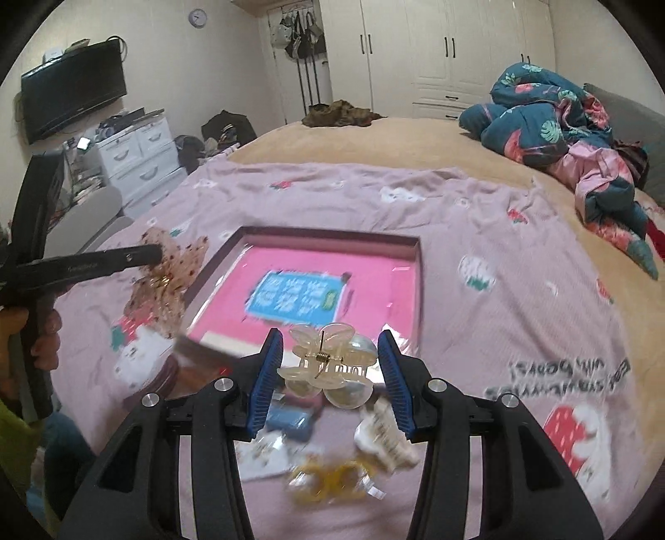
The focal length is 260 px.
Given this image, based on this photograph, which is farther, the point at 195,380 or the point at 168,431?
the point at 195,380

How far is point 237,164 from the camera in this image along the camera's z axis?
2.597 feet

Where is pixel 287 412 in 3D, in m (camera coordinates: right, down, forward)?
(-0.038, 0.125, 0.203)

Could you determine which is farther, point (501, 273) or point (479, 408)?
point (501, 273)

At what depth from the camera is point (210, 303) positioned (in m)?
0.351

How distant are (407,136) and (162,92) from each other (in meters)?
1.958

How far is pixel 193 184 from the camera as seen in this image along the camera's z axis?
0.720 m

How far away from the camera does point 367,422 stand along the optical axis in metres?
0.193

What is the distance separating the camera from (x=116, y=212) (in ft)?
3.195

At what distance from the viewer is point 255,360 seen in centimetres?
8.8

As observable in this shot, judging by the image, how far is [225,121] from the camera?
6.289 feet

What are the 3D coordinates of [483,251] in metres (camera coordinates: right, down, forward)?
(0.242, -0.034, 0.351)

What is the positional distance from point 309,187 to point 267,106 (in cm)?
302.4

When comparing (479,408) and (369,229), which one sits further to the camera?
(369,229)

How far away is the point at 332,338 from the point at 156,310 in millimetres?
168

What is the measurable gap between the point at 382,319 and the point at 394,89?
99.58 inches

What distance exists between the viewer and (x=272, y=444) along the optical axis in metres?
0.188

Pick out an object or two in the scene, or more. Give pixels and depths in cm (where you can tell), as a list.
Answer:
- wall TV (75,95)
- yellow clip (328,482): 16.3 cm
- box (328,238): 40.0 cm
